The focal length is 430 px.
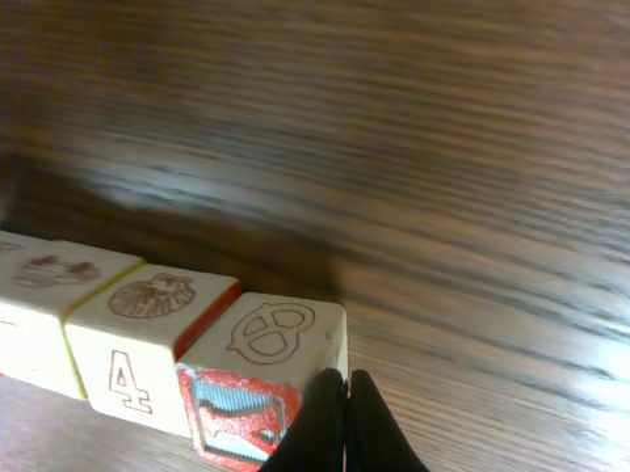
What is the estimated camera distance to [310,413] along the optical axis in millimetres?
71

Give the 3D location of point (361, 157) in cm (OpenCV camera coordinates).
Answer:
(1.0, -1.7, 9.3)

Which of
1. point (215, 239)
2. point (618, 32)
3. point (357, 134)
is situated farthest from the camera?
point (215, 239)

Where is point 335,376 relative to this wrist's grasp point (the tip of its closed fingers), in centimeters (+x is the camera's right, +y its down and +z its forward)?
(-0.2, -0.6, -0.8)

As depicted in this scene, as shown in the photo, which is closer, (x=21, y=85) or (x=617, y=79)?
(x=617, y=79)

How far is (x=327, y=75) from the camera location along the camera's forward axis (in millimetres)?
89

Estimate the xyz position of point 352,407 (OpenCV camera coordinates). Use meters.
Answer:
(0.007, 0.030, 0.075)

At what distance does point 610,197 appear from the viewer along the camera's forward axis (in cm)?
7.8

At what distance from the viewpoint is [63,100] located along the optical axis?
0.379ft

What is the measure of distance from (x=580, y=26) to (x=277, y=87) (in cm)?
5.9

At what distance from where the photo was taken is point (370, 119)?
0.09 m

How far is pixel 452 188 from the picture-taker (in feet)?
0.29

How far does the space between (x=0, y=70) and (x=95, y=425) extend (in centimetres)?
13.3

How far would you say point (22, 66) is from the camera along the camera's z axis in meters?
0.12

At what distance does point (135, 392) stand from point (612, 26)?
0.12 metres

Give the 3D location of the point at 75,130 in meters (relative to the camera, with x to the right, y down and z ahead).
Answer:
(-0.064, -0.028, 0.118)

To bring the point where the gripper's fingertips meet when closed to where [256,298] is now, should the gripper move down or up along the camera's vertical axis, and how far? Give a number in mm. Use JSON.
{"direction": "up", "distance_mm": 18}

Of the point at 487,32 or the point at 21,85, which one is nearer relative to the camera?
the point at 487,32

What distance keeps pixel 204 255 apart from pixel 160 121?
0.120 feet

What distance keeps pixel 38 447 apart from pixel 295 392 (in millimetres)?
177

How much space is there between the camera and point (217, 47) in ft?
0.31

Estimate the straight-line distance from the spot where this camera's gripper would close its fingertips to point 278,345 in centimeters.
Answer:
1.7

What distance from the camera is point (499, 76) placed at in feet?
0.25

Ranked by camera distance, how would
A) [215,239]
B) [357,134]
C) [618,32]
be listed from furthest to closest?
1. [215,239]
2. [357,134]
3. [618,32]

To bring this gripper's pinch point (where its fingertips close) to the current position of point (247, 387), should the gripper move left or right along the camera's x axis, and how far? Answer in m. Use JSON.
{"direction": "left", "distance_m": 0.020}

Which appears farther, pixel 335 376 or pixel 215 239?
pixel 215 239

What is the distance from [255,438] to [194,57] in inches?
3.39
